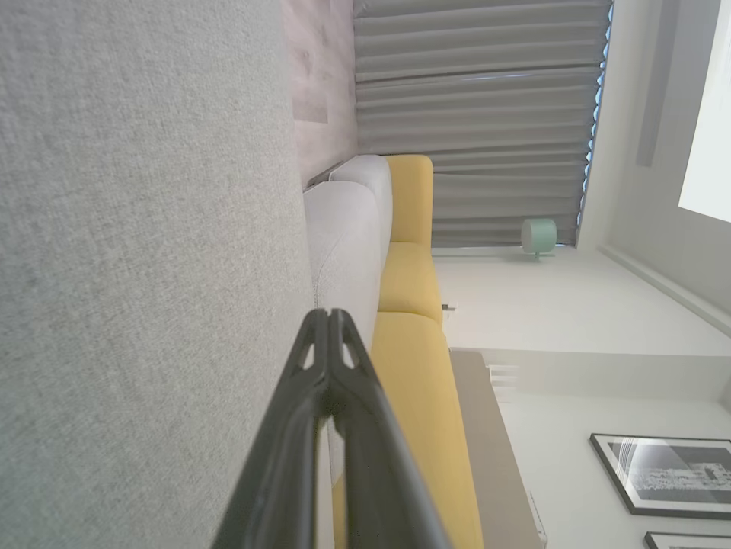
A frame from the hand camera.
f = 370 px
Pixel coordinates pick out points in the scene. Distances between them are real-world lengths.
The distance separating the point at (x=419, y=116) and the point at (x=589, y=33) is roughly 146.9 cm.
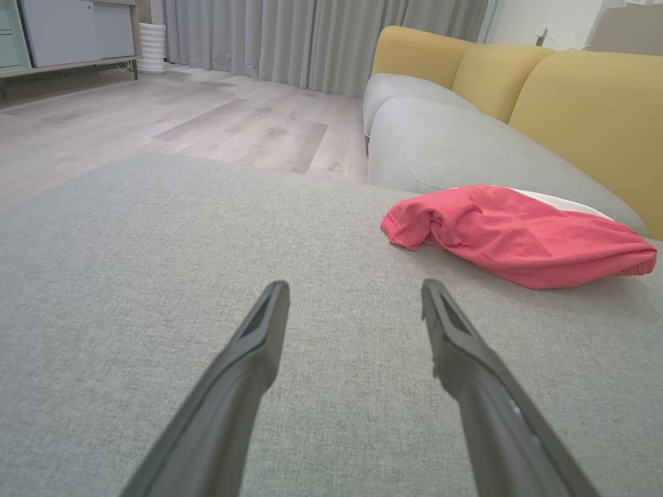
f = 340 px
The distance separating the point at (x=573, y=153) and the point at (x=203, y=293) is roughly 120.7 cm.
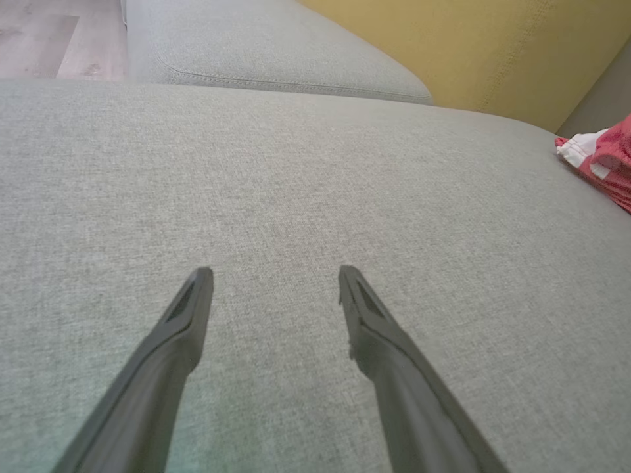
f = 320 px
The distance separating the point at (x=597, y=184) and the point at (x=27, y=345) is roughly 47.1 cm.
